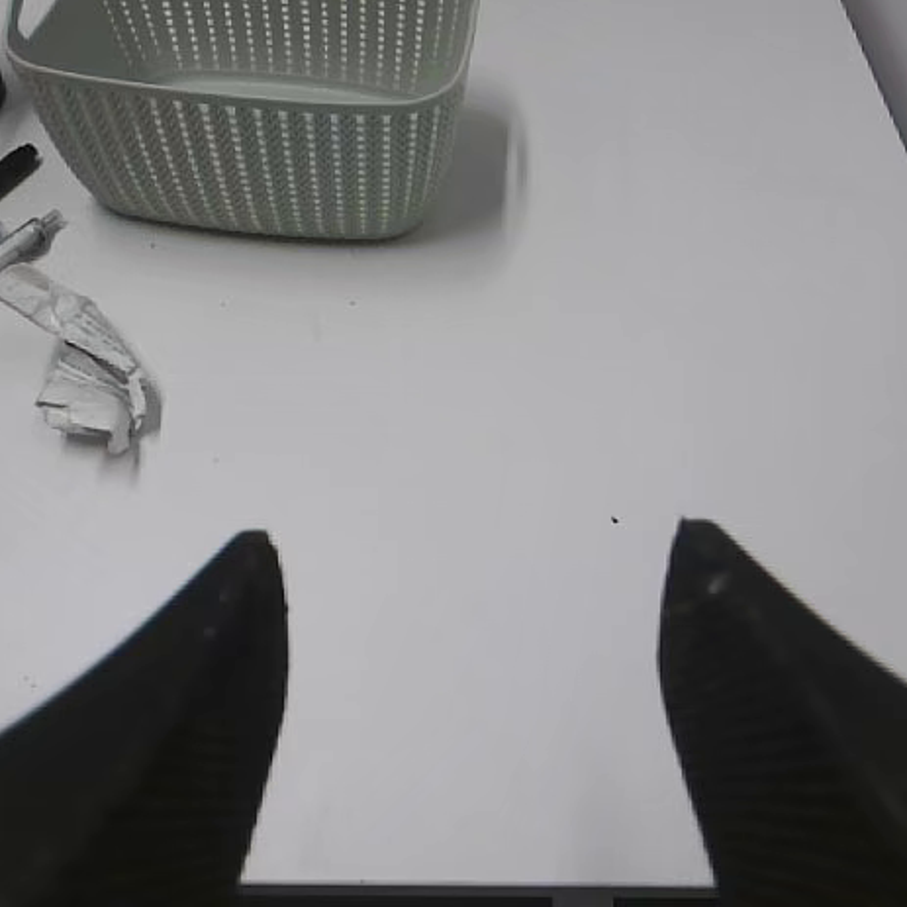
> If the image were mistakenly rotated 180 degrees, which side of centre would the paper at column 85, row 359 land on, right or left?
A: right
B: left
A
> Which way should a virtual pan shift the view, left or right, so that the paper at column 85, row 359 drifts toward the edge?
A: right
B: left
A
